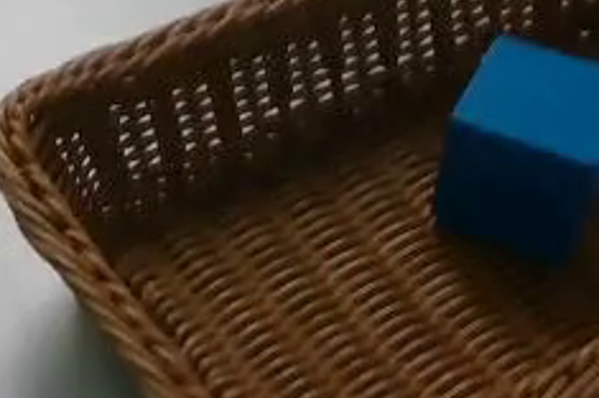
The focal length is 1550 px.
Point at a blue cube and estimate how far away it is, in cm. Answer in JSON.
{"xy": [539, 113], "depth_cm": 52.2}
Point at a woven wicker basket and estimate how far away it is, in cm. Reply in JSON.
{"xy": [223, 177], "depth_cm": 57.1}
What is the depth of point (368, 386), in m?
0.518
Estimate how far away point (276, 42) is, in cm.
55.7
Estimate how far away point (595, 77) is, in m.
0.534
